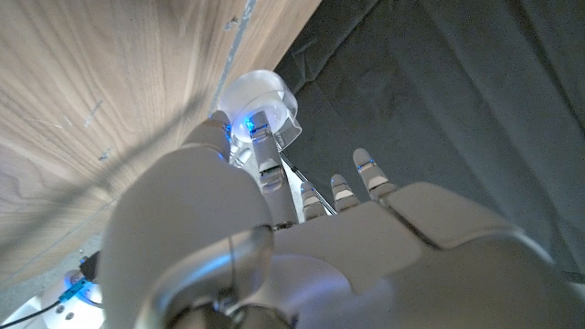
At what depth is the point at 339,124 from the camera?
2.139ft

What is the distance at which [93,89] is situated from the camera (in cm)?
17.4

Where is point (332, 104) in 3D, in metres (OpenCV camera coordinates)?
(0.135, -0.184, 0.624)

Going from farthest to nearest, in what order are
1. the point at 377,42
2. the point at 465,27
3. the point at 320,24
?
the point at 320,24 → the point at 377,42 → the point at 465,27

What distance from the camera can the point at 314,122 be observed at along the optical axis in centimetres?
71.1

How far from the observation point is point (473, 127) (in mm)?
436

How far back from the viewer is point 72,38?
5.13 inches

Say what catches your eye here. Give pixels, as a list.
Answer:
- tape (262, 106)

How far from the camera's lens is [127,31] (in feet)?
0.51

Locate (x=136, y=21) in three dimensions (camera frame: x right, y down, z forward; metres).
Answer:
(-0.114, -0.103, 0.153)

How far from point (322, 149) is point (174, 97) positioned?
55.8 centimetres

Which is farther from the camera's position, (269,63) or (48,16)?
(269,63)

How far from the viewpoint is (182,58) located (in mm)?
234

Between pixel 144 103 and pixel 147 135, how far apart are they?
95 millimetres

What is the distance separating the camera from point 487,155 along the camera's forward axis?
1.479 ft

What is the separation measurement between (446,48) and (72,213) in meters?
0.73

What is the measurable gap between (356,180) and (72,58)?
2.430 ft

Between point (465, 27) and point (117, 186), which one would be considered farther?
point (117, 186)
